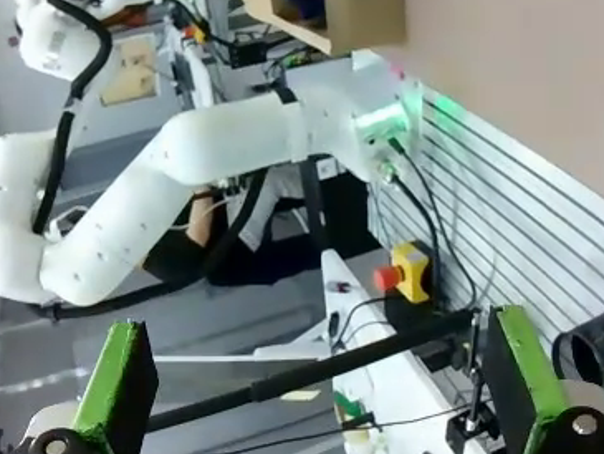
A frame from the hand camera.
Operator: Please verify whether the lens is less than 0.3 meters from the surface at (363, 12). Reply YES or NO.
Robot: NO.
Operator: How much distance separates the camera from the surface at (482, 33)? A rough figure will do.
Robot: 46 centimeters.
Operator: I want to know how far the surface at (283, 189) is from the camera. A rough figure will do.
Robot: 284 centimeters.
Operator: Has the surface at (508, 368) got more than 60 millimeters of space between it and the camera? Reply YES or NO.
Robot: YES.
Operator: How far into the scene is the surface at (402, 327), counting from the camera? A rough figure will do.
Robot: 102 centimeters.
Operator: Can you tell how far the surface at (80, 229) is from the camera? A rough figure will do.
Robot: 86 centimeters.
